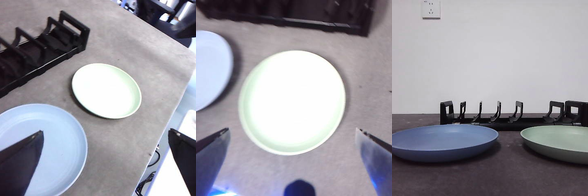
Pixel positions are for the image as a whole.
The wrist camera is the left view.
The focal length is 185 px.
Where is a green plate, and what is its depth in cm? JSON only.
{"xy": [106, 90], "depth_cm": 53.9}
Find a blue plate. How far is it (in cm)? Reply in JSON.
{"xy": [60, 147], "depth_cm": 39.4}
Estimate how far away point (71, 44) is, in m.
0.56
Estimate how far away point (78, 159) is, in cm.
37.9
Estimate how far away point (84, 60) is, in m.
0.60
